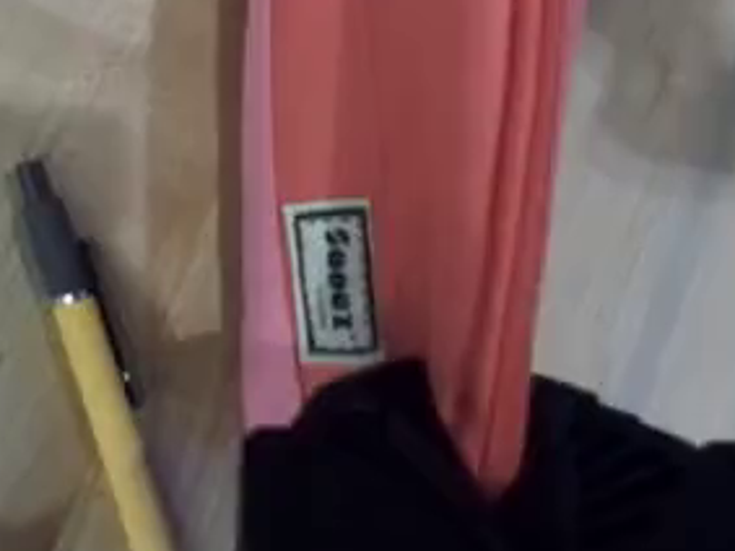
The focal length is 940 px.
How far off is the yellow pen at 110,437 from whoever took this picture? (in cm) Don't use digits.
twenty-two centimetres
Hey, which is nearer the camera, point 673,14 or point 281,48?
point 281,48
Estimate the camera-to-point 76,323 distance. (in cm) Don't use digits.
twenty-one centimetres
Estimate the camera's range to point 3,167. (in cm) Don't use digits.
twenty-one centimetres
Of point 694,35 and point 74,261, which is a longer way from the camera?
point 694,35
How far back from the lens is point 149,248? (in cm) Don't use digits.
twenty-three centimetres
